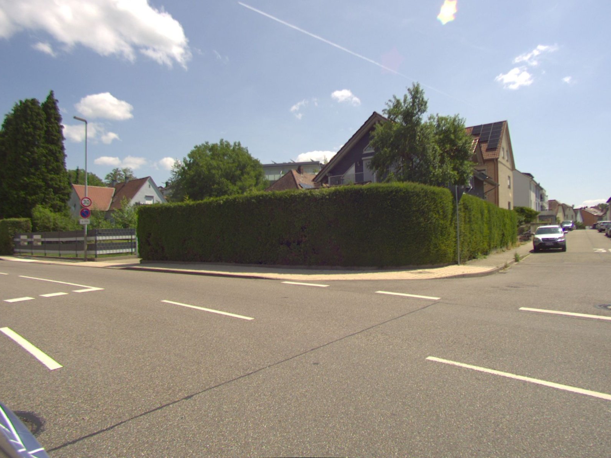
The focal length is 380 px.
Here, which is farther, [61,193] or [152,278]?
[61,193]

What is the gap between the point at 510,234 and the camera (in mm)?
27142

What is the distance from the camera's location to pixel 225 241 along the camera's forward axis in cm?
1500

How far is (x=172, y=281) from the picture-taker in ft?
39.3

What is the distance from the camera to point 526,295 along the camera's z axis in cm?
816

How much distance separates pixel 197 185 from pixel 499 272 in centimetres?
5077

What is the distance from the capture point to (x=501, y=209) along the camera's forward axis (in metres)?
25.0

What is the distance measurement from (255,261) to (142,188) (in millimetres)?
42974

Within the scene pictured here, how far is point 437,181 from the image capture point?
16.9 m

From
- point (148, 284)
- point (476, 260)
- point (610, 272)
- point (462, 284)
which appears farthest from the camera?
point (476, 260)

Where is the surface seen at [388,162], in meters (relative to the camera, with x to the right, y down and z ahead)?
(4.09, -3.19, 18.61)

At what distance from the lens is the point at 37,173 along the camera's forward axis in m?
34.0

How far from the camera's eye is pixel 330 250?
13085mm

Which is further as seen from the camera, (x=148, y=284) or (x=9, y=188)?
(x=9, y=188)

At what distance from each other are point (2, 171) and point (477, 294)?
133 feet

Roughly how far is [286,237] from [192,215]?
5.07 metres

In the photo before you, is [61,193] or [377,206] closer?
[377,206]

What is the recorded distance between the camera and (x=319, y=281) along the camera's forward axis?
434 inches

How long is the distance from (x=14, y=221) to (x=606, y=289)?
3722cm

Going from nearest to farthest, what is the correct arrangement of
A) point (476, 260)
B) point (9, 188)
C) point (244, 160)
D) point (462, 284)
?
point (462, 284) → point (476, 260) → point (9, 188) → point (244, 160)

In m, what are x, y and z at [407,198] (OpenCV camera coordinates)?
(3.60, -1.04, 13.37)

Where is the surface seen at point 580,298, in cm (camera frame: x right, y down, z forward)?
(559, 138, 770)

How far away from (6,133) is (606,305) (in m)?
46.9
